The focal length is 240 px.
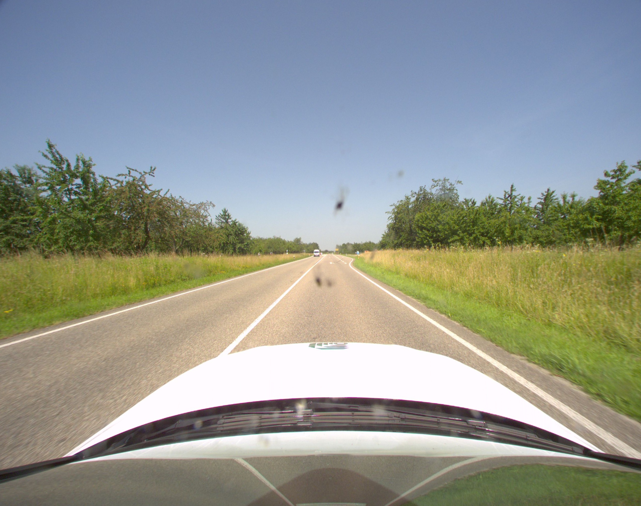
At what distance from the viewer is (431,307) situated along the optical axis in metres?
6.41

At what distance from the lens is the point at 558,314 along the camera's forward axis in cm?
500

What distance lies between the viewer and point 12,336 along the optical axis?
4516mm

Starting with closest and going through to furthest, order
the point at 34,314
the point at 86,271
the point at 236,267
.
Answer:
1. the point at 34,314
2. the point at 86,271
3. the point at 236,267

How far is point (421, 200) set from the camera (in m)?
39.7

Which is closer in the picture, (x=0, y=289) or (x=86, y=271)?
(x=0, y=289)

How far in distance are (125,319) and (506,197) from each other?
43.0 meters

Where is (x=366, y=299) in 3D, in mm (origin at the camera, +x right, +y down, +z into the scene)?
(1343, 1516, 7680)

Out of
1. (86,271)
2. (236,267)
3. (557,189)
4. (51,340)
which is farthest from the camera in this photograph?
(557,189)

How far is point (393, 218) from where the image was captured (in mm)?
45051

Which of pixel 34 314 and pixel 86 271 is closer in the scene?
pixel 34 314

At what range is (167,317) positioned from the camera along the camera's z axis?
5757mm

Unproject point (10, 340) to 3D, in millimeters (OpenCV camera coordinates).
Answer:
(-5808, 1615, 4428)

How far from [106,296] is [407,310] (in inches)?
414

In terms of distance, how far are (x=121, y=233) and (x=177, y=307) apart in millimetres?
20715

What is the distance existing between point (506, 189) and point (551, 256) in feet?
106

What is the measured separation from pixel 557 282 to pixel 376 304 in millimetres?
4826

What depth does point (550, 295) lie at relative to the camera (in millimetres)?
5363

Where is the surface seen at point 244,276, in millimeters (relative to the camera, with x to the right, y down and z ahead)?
(-5339, 1619, 15925)

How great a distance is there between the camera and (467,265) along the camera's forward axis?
10.6 metres

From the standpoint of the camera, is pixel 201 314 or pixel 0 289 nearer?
pixel 201 314

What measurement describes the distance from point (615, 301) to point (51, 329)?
11587 millimetres

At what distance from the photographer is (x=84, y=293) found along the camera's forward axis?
8527 mm
